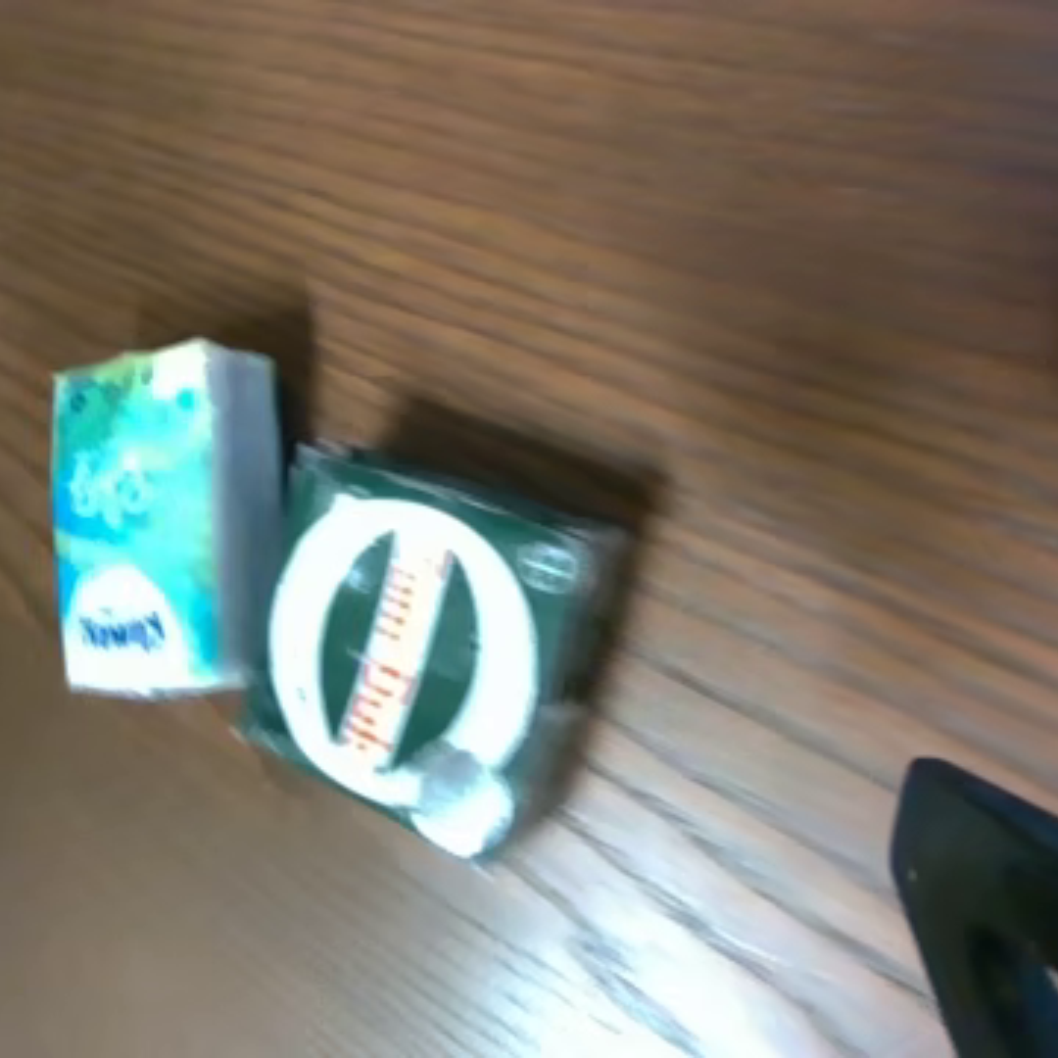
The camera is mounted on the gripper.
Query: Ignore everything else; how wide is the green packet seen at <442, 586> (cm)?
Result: 6.2 cm.
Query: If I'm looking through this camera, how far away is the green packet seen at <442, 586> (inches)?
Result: 6.8 in.
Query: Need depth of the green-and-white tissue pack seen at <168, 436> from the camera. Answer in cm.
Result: 20.3 cm.
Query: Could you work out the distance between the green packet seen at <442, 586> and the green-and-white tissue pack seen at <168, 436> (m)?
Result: 0.071 m.
